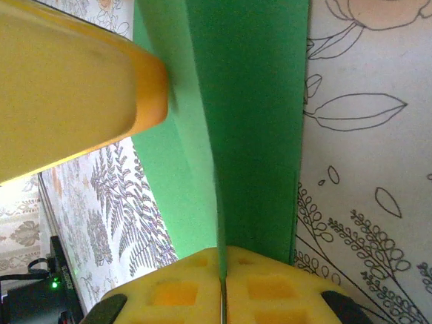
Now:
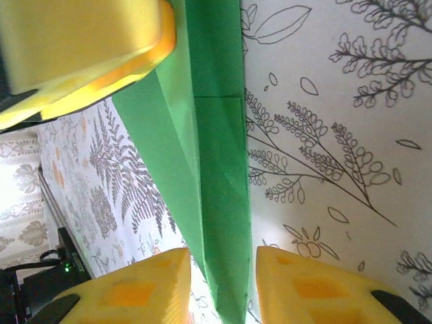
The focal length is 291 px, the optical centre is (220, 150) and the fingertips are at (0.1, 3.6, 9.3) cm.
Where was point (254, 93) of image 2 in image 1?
[303, 183]
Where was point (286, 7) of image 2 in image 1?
[366, 92]
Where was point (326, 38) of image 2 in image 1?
[426, 149]
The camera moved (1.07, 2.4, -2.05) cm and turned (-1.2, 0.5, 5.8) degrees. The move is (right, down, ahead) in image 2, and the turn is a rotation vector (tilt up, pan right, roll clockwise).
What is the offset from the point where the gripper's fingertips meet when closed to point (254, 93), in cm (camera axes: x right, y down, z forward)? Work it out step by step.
Same point in image 1: (303, 183)
Lens distortion: small
Without the rotation = (303, 183) rotated by (1.2, -0.5, -5.8) degrees = (303, 168)
Disparity in y = 168 - 93 = 75 px
Pixels from centre = 168 - 150 = 18 px
Depth = (focal length * move down - pixels from centre * move ahead) / disparity = (291 * 2.4 - 18 * (-2.05)) / 75 = (698.4 - (-36.9)) / 75 = 735.3 / 75 = 9.8 cm
Right of the camera = (x - centre x) * depth / focal length = (254 - 220) * 9.8 / 291 = 1.1 cm
Down from the camera = (y - centre y) * depth / focal length = (93 - 150) * 9.8 / 291 = -1.9 cm
From the fingertips = (right, down, depth) - fingertips = (1.1, -1.9, 9.8) - (0.1, 3.6, 9.3) = (1.0, -5.5, 0.5) cm
Is that point where the fingertips would close? no
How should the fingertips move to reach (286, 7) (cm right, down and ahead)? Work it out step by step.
Same point in image 1: (366, 92)
Lens distortion: small
Without the rotation = (366, 92) rotated by (1.2, -0.5, -5.8) degrees = (357, 72)
Disparity in x = 357 - 286 = 71 px
Pixels from centre = 357 - 220 = 137 px
Depth = (focal length * move right - pixels from centre * move ahead) / disparity = (291 * 1.07 - 137 * (-2.05)) / 71 = (311.37 - (-280.85)) / 71 = 592.22 / 71 = 8.3 cm
Right of the camera = (x - centre x) * depth / focal length = (286 - 220) * 8.3 / 291 = 1.9 cm
Down from the camera = (y - centre y) * depth / focal length = (7 - 150) * 8.3 / 291 = -4.1 cm
From the fingertips = (right, down, depth) - fingertips = (1.9, -4.1, 8.3) - (0.1, 3.6, 9.3) = (1.8, -7.7, -1.0) cm
Is that point where the fingertips would close? no
